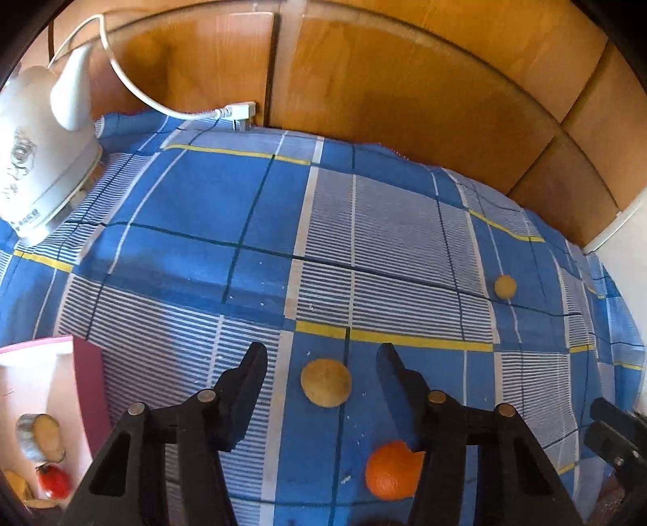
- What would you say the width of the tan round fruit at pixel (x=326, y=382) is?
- 2.7 centimeters
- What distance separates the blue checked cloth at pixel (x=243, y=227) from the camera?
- 17.1 centimeters
